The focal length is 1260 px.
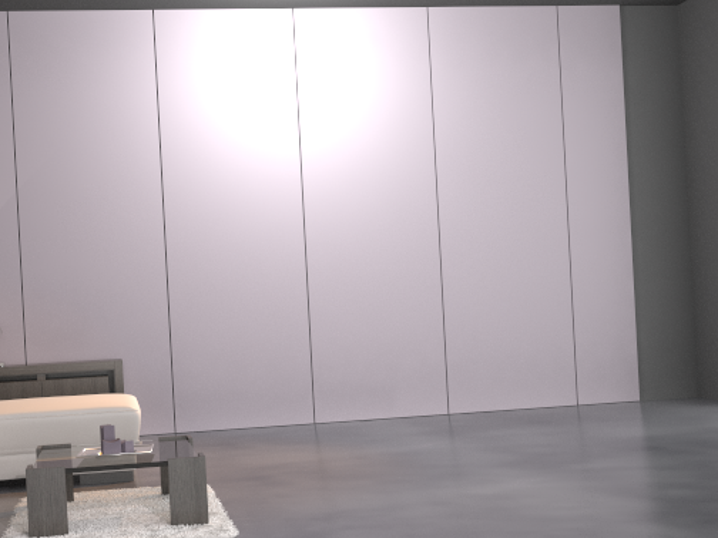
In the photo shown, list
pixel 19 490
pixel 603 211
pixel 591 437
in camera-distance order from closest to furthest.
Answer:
pixel 19 490 → pixel 591 437 → pixel 603 211

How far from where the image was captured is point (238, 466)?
687 centimetres

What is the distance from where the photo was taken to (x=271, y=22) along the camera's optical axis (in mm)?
9105

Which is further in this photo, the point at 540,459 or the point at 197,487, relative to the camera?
the point at 540,459

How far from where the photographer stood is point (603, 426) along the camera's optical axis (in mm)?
7956

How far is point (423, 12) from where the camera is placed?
30.6 ft

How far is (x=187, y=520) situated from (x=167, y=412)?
3934mm

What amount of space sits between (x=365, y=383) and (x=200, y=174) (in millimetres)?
1919

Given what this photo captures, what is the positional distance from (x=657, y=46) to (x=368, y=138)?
2380 millimetres

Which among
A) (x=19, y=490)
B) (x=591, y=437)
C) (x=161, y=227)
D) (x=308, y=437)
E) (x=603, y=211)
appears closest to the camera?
(x=19, y=490)

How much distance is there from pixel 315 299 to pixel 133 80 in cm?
202

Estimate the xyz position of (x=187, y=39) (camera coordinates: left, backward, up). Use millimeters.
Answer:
(1219, -8983, 1630)

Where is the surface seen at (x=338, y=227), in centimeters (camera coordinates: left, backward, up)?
(15, -915, 30)

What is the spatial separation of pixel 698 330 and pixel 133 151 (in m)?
4.43

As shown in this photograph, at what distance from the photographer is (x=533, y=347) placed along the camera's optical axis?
9408 millimetres

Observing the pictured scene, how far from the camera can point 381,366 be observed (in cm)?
917

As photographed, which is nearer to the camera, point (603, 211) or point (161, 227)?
point (161, 227)

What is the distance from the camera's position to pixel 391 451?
23.5 feet

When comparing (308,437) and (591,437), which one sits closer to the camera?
(591,437)

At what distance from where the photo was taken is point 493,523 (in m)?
4.77

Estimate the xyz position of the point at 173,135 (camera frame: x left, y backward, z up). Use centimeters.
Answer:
(132, -894, 94)

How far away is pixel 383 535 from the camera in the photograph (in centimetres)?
462

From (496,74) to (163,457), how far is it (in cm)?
517
